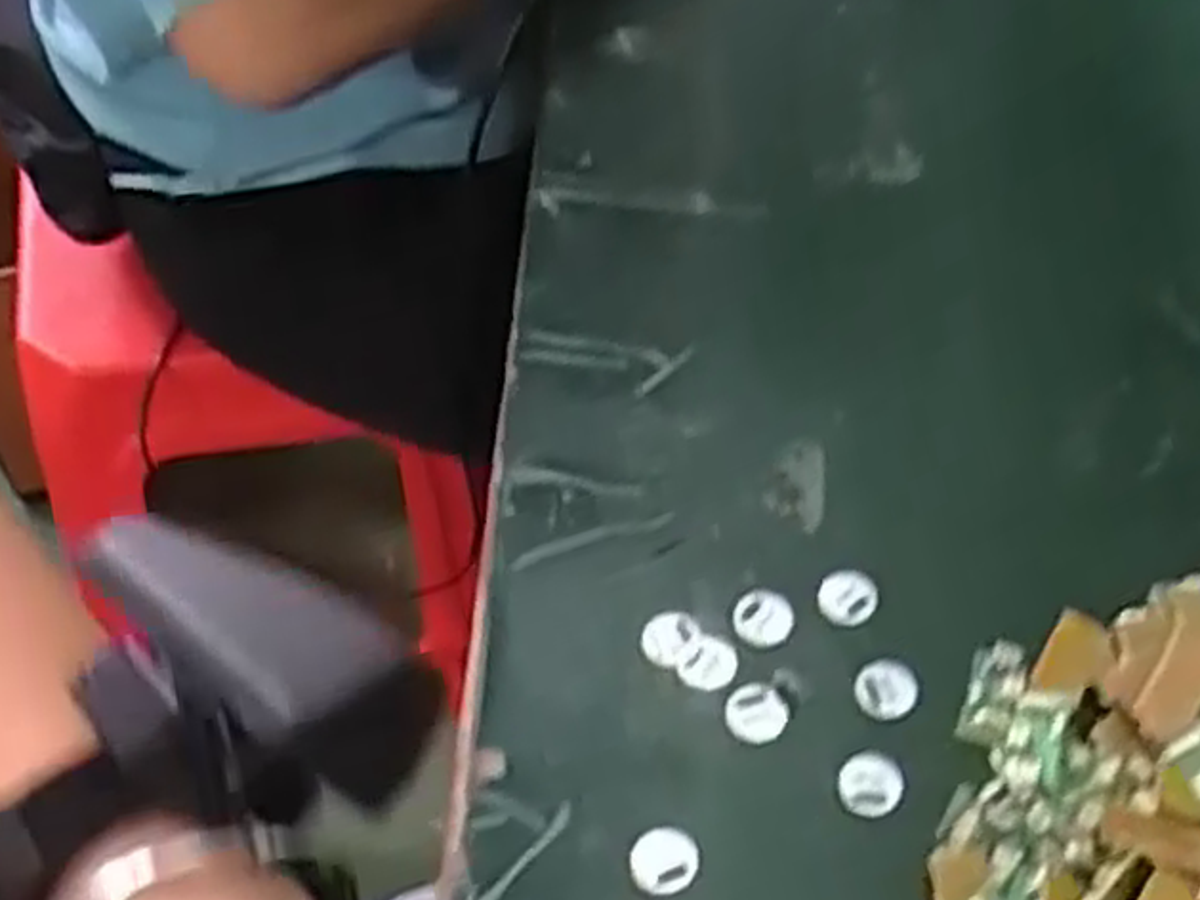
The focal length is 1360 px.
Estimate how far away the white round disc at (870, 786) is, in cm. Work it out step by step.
Endpoints: (870, 751), (870, 821)
Physical size ≈ 1.9 cm
Size in pixels = 821 − 751 = 70 px
Depth = focal length × physical size ÷ size in pixels = 1360 × 1.9 ÷ 70 = 36.9 cm
